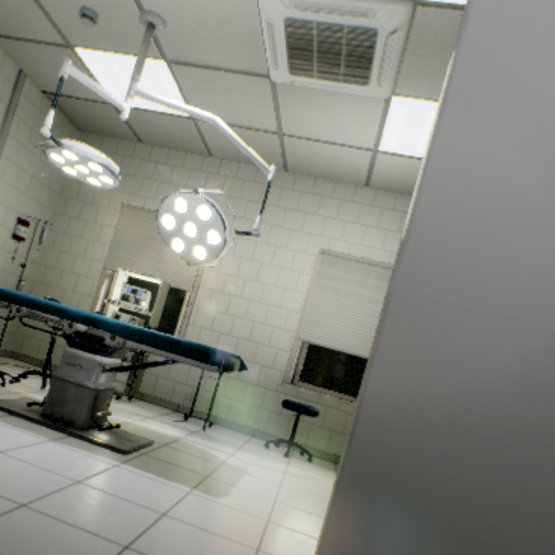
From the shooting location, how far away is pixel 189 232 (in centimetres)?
393

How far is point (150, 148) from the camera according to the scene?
6.62 m

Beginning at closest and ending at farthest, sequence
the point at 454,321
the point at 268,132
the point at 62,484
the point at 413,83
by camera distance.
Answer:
the point at 454,321
the point at 62,484
the point at 413,83
the point at 268,132

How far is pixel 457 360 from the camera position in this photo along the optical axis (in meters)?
0.85

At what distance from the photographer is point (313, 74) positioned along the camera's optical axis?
415 cm

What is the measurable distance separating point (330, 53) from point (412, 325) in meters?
3.45

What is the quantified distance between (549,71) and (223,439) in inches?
182

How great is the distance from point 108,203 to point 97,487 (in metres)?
4.84

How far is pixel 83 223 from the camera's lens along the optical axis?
6479 millimetres

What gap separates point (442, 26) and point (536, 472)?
11.0ft

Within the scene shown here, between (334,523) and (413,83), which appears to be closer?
(334,523)

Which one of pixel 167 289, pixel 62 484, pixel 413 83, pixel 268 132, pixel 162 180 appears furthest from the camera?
pixel 162 180

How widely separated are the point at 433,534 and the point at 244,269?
544 centimetres

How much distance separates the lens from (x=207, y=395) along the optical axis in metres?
5.86

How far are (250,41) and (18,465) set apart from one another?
349cm

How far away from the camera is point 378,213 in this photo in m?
6.18

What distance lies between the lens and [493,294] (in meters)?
0.87

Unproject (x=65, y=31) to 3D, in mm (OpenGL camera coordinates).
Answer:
(-1951, 2224, -4456)

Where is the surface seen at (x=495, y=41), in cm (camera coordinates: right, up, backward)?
(37, 41, -96)

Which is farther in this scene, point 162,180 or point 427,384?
point 162,180

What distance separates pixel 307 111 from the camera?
4.84m

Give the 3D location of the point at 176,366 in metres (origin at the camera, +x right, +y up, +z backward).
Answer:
(-1.31, -1.15, -5.97)

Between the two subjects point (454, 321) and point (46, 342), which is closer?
point (454, 321)
